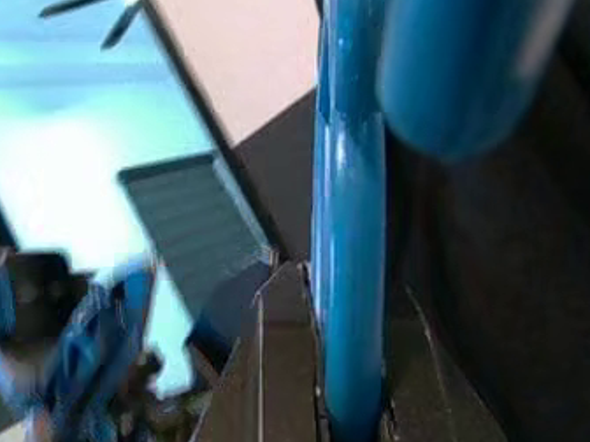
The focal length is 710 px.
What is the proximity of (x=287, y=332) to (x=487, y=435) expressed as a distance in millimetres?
24

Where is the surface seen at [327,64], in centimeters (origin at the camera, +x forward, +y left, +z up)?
(7.6, -0.3, 1.7)

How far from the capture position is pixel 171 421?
29.6 centimetres

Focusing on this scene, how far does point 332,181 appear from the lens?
7.4 centimetres

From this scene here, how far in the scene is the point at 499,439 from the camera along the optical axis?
70mm

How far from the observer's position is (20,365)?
0.296m

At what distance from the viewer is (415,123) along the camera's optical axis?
6.8 centimetres

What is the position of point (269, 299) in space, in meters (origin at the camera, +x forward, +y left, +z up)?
(0.089, 0.003, -0.010)

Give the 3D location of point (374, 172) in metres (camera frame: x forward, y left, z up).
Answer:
(0.073, -0.008, 0.005)

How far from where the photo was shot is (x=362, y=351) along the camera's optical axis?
0.073 m

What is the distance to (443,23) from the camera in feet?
0.207

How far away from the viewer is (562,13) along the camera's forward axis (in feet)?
0.208

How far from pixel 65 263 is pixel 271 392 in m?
0.283

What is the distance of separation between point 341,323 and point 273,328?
0.012 meters

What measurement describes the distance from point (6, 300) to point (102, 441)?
0.076 metres

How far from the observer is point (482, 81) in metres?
0.065
